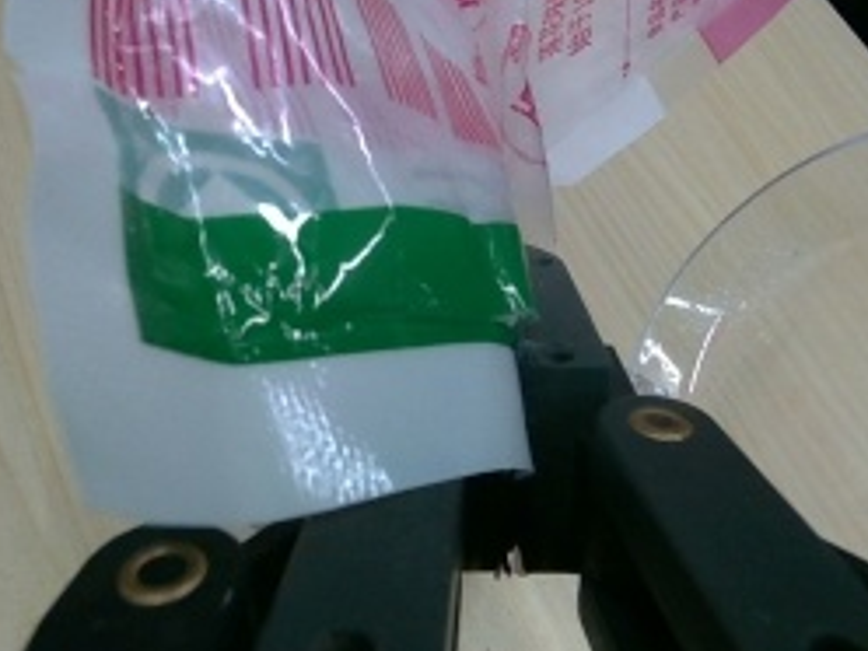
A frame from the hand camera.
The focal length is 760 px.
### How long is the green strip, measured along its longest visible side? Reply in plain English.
It's 4 cm long.

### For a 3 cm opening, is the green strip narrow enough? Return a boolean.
true

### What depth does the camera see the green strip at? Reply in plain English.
Looks like 7 cm.

